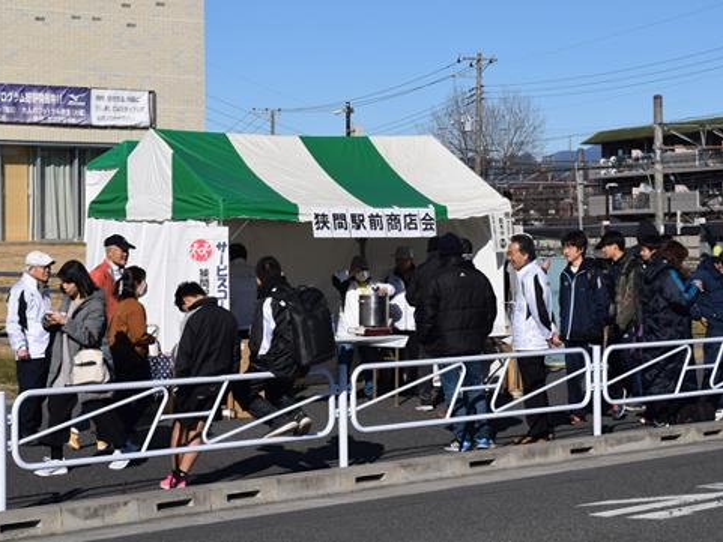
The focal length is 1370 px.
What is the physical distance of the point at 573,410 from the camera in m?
13.6

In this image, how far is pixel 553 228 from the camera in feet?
237

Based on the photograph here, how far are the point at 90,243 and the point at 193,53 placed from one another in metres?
19.0

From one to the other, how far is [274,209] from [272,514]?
6.55 meters

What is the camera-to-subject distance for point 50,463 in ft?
31.7

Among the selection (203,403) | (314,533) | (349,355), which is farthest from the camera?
(349,355)

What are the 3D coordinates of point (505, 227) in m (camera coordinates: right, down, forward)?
(1.91, -0.58, 18.10)

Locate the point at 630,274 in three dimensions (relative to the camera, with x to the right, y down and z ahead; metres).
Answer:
(2.67, 0.03, 13.60)

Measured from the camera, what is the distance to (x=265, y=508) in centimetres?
991

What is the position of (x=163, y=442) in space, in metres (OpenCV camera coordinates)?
(-1.93, 1.67, 13.31)

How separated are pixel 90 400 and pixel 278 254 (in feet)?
25.3

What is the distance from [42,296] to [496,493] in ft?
13.7

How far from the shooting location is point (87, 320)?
1113 cm

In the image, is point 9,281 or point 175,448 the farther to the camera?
point 9,281

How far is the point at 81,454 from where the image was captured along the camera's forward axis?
12.5 meters

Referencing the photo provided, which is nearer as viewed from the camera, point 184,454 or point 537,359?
point 184,454

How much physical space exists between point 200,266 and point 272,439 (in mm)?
5104

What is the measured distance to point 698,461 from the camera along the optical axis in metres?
11.6

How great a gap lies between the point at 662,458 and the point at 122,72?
25.2 meters

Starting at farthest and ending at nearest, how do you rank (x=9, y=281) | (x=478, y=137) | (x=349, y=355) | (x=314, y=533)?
(x=478, y=137), (x=9, y=281), (x=349, y=355), (x=314, y=533)

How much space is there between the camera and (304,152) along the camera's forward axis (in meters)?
17.8

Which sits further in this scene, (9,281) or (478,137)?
(478,137)

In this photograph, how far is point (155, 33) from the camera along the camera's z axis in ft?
115
